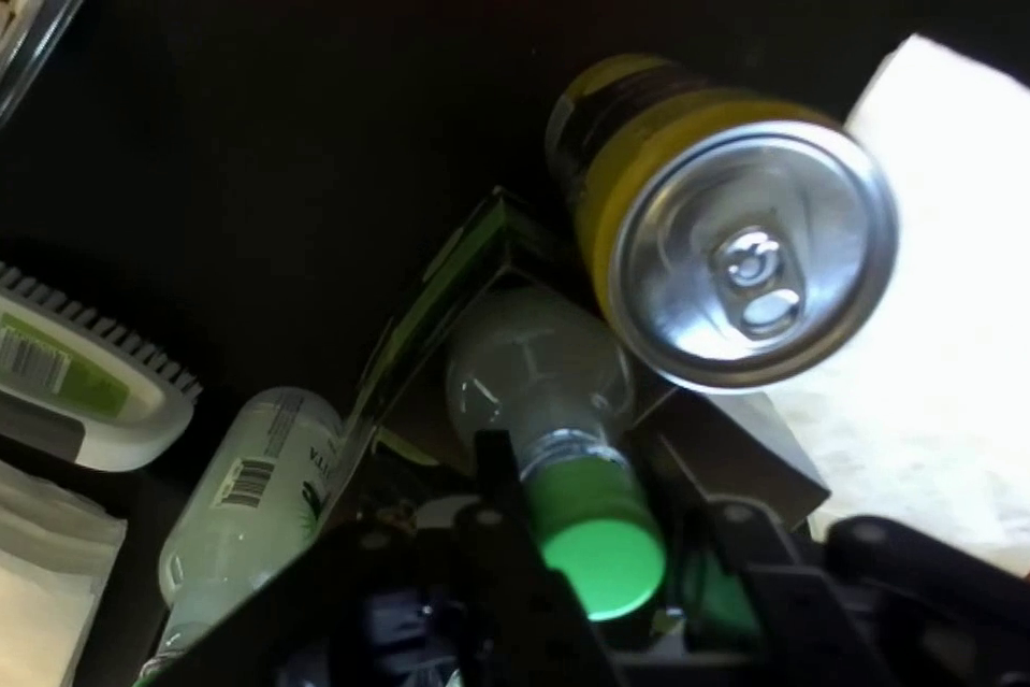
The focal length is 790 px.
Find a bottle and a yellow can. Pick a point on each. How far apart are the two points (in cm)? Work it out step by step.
Bottle: at (541, 385), depth ≈ 17.2 cm
Yellow can: at (728, 197), depth ≈ 14.9 cm
Gap across the image ≈ 4.8 cm
Depth gap = 17.2 - 14.9 = 2.3 cm
Straight-line distance = √(gap across the image² + depth gap²) = √(4.8² + 2.3²) = 5.3 cm
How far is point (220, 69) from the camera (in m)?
0.277
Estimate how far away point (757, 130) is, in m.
0.147
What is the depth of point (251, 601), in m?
0.105
